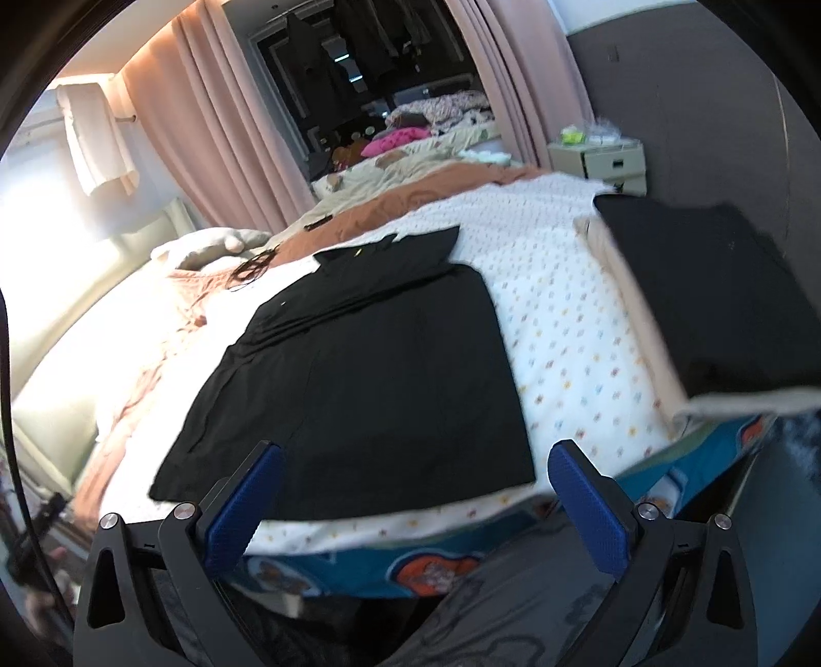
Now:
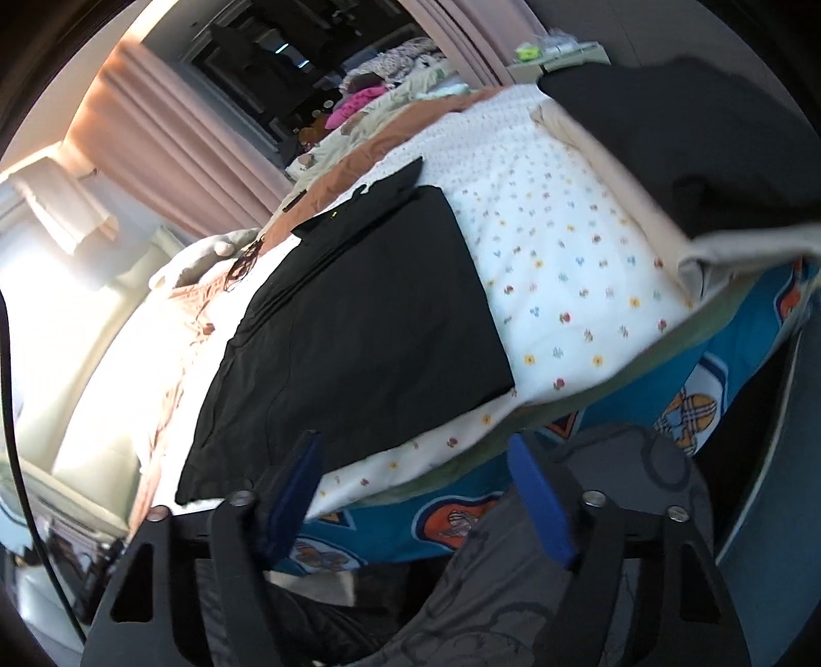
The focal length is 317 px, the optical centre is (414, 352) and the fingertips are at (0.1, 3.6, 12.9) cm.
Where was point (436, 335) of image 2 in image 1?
[474, 424]
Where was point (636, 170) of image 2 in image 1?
[662, 325]
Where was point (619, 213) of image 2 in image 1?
[636, 352]
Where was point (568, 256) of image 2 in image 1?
[591, 383]
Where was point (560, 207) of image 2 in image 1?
[590, 334]
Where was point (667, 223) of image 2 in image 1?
[675, 381]
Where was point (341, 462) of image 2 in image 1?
[367, 513]
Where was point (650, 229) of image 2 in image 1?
[659, 376]
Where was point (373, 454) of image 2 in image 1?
[399, 511]
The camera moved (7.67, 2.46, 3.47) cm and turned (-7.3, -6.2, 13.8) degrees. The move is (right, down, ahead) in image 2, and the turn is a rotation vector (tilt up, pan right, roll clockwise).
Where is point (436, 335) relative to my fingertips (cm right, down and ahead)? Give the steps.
Same point in image 1: (474, 424)
Lens distortion: small
With the camera's turn undone = (474, 424) rotated by (7.3, 6.2, -13.8) degrees = (520, 364)
Disparity in x = 520 - 436 = 84 px
Pixels from centre = 520 - 414 = 106 px
Depth = (focal length × move right - pixels from centre × move ahead) / disparity = (317 × 7.67 - 106 × 3.47) / 84 = (2431.39 - 367.82) / 84 = 2063.57 / 84 = 24.6 cm
Right of the camera = (x - centre x) × depth / focal length = (436 - 414) × 24.6 / 317 = 1.7 cm
Down from the camera = (y - centre y) × depth / focal length = (335 - 352) × 24.6 / 317 = -1.3 cm
Offset = (right, down, depth) - fingertips = (1.7, -1.3, 24.6) - (0.1, 3.6, 12.9) = (1.6, -4.9, 11.7) cm
Between the fingers? no
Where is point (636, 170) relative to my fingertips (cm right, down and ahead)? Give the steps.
Same point in image 1: (662, 325)
Lens distortion: too large to triangulate
Depth ≈ 15.1 cm
Right of the camera ≈ 15.4 cm
Down from the camera ≈ -12.6 cm
Offset = (right, down, depth) - fingertips = (15.4, -12.6, 15.1) - (0.1, 3.6, 12.9) = (15.3, -16.2, 2.2) cm
Between the fingers? no
